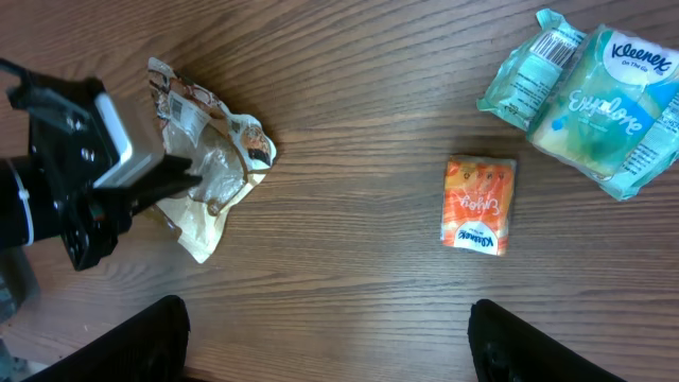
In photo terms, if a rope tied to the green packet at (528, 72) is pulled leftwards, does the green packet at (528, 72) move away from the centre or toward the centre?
toward the centre
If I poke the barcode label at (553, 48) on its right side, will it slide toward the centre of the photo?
yes
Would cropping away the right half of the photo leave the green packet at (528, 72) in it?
no
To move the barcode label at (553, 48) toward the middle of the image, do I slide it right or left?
left
